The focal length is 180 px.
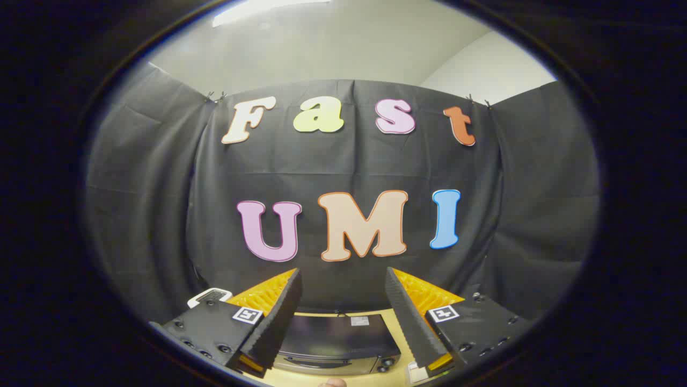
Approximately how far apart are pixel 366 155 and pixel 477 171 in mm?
618

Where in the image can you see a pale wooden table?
(400, 338)

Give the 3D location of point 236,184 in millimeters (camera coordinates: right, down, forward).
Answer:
(-478, -82, 654)

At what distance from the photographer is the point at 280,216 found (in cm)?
65.9

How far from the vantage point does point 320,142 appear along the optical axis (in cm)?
68.7

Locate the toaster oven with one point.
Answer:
(335, 344)

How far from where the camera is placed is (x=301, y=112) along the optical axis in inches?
27.21

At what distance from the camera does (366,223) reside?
2.234ft

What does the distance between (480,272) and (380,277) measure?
0.64 m

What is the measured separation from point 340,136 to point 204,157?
0.70 meters

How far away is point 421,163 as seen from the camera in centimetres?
70.9

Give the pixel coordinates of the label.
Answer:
(359, 321)

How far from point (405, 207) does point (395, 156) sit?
0.25m

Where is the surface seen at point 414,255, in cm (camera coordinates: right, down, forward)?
(29.4, 27.6, 69.6)

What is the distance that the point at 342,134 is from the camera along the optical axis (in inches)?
27.33

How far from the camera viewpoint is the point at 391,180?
69.6 centimetres

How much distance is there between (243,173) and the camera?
0.66 metres
